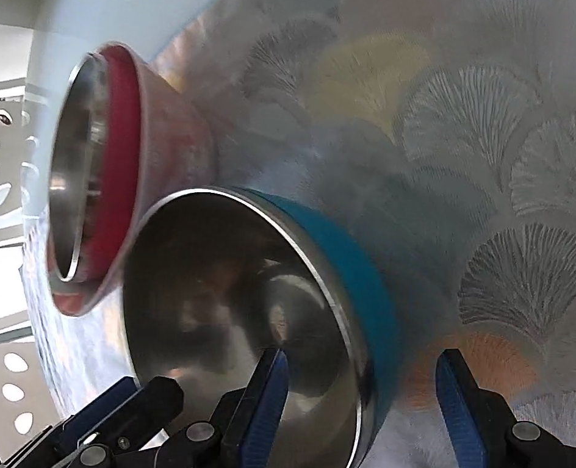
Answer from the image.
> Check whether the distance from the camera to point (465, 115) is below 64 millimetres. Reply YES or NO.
NO
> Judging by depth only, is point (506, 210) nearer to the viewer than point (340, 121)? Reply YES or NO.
YES
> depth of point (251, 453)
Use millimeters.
73
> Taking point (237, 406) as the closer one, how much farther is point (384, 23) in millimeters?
48
